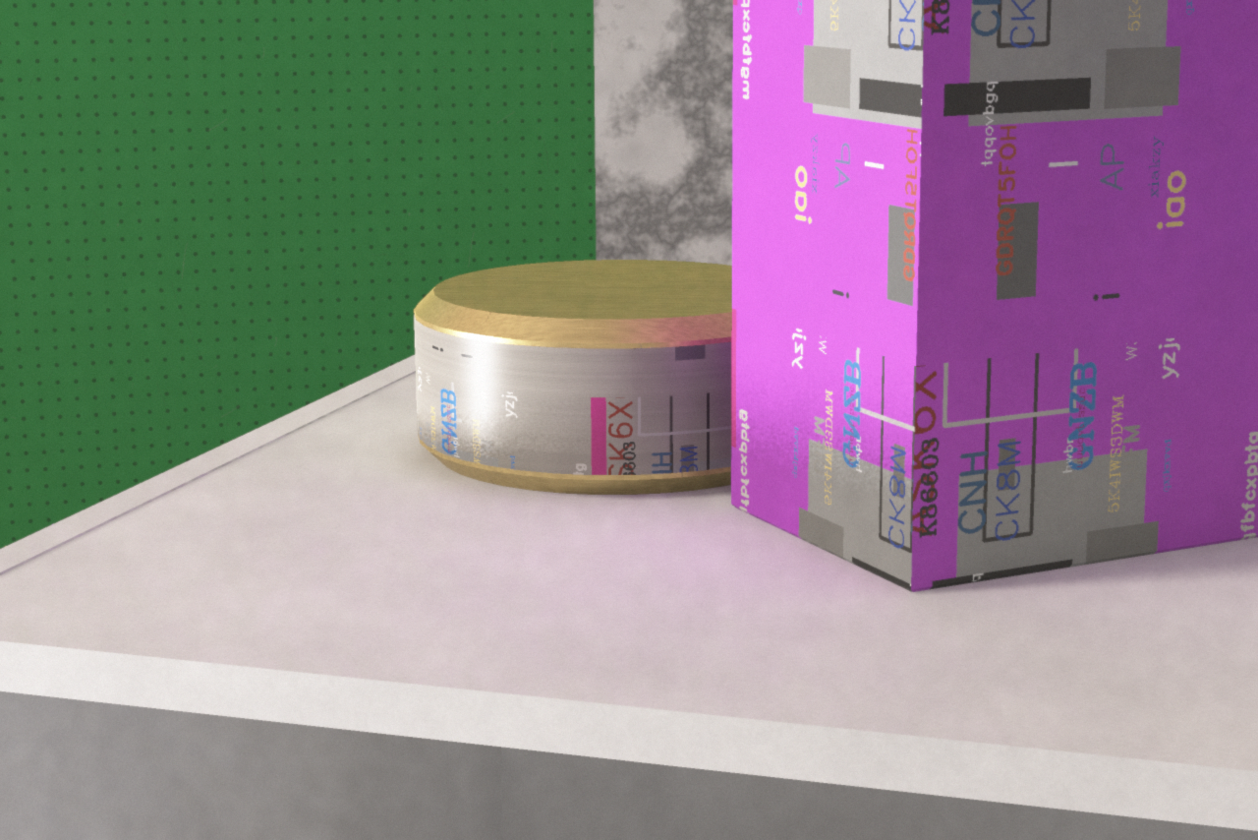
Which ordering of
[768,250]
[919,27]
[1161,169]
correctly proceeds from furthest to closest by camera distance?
[768,250] > [1161,169] > [919,27]

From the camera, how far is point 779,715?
1.046ft

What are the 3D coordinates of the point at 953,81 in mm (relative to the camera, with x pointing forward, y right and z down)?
(359, 52, -54)

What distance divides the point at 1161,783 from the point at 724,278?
202mm

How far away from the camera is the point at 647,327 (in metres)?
0.43

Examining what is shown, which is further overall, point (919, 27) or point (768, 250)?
point (768, 250)

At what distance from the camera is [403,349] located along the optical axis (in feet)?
10.19

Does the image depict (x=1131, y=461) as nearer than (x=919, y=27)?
No

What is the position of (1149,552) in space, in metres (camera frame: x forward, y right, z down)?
(0.396, 0.092, 0.023)

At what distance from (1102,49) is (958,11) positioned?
1.16 inches

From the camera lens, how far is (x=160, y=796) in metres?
0.45

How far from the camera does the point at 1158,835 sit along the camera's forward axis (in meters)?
0.58

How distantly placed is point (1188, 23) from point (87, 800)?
0.24 m

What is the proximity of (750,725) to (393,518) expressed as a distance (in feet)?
0.41

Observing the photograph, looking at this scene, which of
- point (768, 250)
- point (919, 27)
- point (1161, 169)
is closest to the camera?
point (919, 27)

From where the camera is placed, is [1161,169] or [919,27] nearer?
[919,27]

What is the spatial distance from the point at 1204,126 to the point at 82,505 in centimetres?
279.8

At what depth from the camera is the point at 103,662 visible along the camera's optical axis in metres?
0.35

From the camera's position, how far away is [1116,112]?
37.4cm

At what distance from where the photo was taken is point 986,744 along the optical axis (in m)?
0.31

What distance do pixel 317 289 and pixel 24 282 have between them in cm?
38.7

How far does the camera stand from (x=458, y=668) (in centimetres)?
34.0

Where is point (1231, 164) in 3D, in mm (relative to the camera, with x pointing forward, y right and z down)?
(387, 104, -44)
